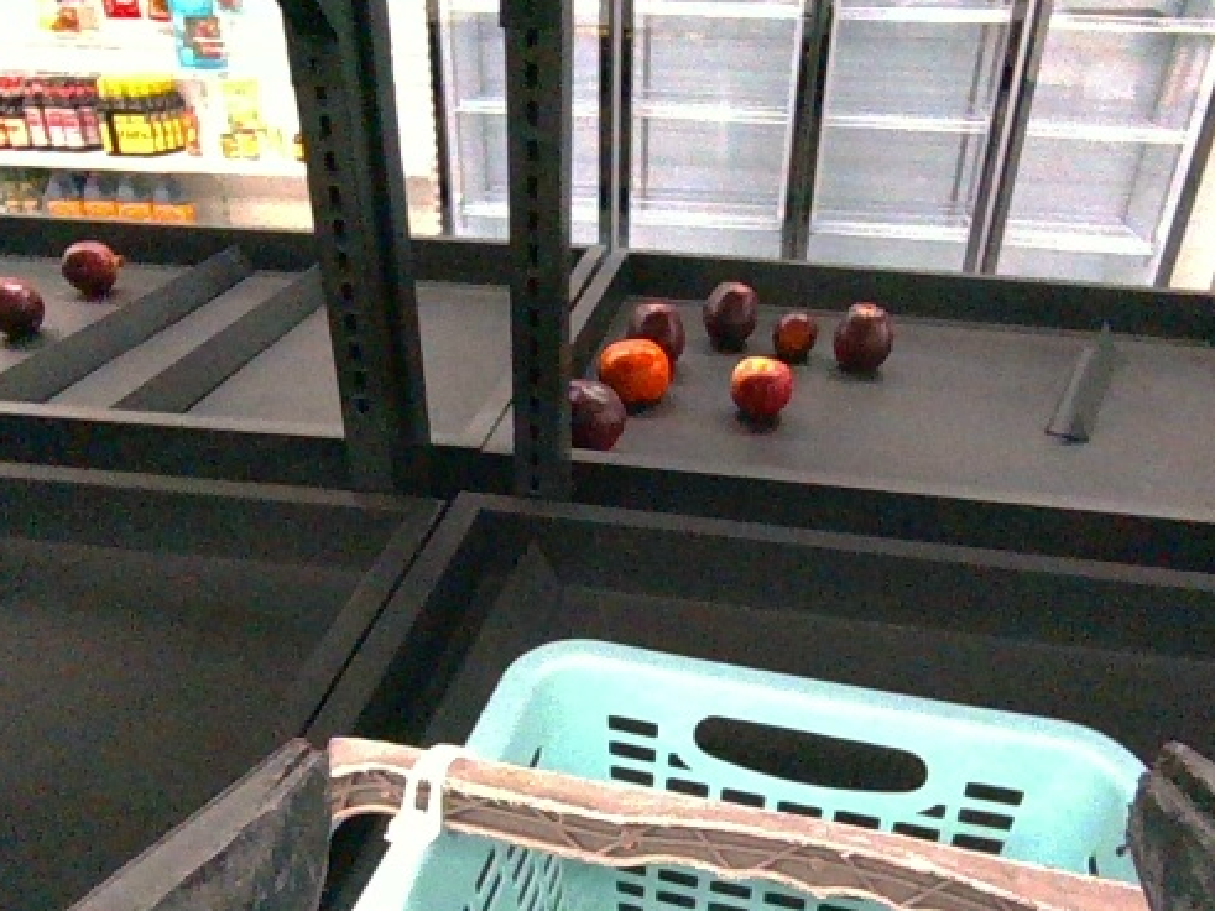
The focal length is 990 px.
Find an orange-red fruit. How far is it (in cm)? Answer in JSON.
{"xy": [634, 367], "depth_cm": 126.0}
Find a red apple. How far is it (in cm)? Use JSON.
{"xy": [763, 379], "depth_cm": 127.6}
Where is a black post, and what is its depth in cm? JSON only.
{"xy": [543, 82], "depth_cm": 70.8}
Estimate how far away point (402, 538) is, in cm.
82.6
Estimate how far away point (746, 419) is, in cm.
128.4
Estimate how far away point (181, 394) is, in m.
1.283
